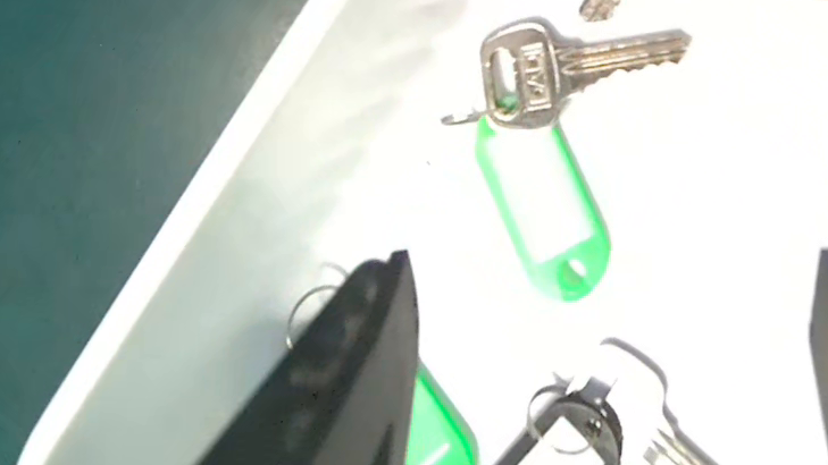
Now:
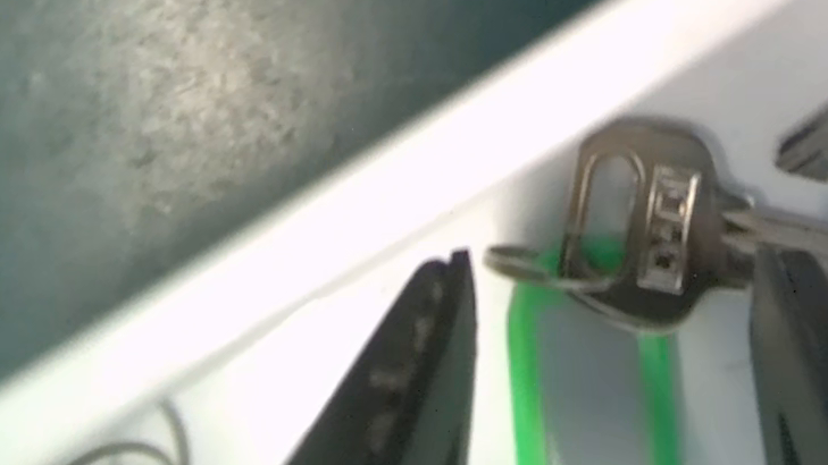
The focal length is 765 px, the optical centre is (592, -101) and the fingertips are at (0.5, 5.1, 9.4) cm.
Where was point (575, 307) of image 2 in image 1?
[505, 138]
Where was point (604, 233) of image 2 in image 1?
[505, 91]
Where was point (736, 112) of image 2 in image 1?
[548, 5]
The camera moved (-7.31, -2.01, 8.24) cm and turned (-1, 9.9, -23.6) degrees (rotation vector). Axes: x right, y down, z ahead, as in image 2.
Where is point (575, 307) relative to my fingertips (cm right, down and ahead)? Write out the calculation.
In image 1: (505, 138)
Lens distortion: small
Corrected for the turn = (505, 138) rotated by (1, -9.9, 23.6) degrees = (280, 50)
Parallax in x = 280 - 575 = -295 px
Pixels from centre = 280 - 592 = -312 px
Depth = (focal length * move right - pixels from centre * move ahead) / parallax = (765 * (-7.31) - (-312) * 8.24) / (-295) = (-5592.15 - (-2570.88)) / (-295) = -3021.27 / (-295) = 10.2 cm
Right of the camera ~ -0.2 cm
Down from the camera ~ 5.1 cm
Offset = (right, down, depth) - fingertips = (-0.2, 5.1, 10.2) - (0.5, 5.1, 9.4) = (-0.7, 0.0, 0.8) cm
Between the fingers? maybe
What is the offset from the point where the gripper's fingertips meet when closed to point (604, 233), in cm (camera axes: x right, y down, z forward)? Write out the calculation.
In image 1: (505, 91)
Lens distortion: small
Corrected for the turn = (505, 91) rotated by (1, -9.9, 23.6) degrees = (300, 5)
Parallax in x = 300 - 604 = -304 px
Pixels from centre = 300 - 592 = -292 px
Depth = (focal length * move right - pixels from centre * move ahead) / parallax = (765 * (-7.31) - (-292) * 8.24) / (-304) = (-5592.15 - (-2406.08)) / (-304) = -3186.07 / (-304) = 10.5 cm
Right of the camera ~ 0.2 cm
Down from the camera ~ 4.3 cm
Offset = (right, down, depth) - fingertips = (0.2, 4.3, 10.5) - (0.5, 5.1, 9.4) = (-0.3, -0.8, 1.1) cm
Between the fingers? maybe
